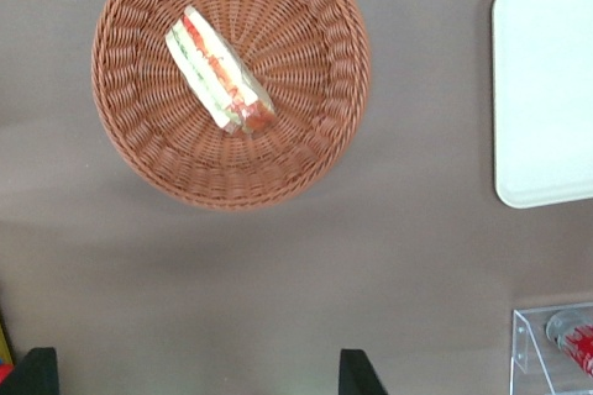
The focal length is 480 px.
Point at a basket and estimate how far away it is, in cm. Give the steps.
Pixel: (148, 152)
Edges: (92, 66), (370, 66)
Apparent size = 370 - 92 = 278 px
Real size ~ 29.2 cm
Distance from the camera = focal length * real size / apparent size = 480 * 29.2 / 278 = 50.4 cm
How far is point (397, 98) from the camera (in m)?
0.56
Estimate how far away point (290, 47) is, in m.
0.53
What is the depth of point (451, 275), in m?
0.63
